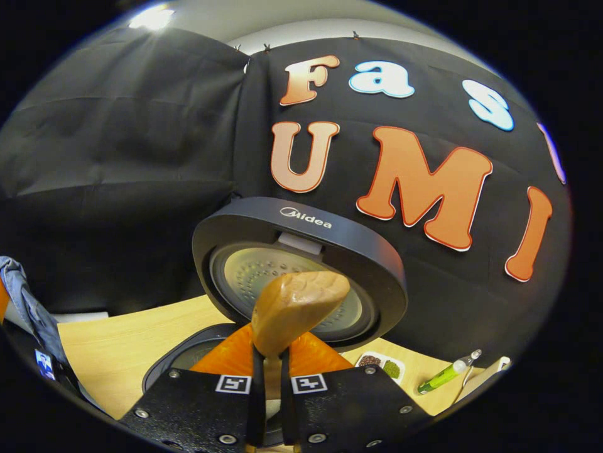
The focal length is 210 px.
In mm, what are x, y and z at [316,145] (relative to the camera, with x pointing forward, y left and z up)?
(653, -61, 319)

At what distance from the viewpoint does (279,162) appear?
753mm

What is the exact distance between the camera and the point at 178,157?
0.677m

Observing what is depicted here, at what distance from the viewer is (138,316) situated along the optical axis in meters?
0.348

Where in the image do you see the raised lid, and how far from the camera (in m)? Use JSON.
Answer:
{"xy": [298, 265], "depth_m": 0.150}

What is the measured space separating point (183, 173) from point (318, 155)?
56.1 centimetres

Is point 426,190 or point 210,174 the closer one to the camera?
point 426,190

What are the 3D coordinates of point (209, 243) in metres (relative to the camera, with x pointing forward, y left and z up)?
(0.157, 0.078, -0.017)

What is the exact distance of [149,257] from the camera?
2.341 ft

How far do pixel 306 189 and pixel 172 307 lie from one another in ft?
2.036

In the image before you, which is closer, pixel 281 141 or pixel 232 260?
pixel 232 260

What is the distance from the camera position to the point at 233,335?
0.346 ft

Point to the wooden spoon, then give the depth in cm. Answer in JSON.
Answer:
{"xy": [296, 309], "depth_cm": 7.9}

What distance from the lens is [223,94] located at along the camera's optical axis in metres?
0.724

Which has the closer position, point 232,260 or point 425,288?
point 232,260

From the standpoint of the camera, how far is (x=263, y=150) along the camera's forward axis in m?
0.784

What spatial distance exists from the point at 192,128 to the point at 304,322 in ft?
2.991

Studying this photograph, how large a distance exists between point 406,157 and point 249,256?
55.0 cm

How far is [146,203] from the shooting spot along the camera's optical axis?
2.031 ft
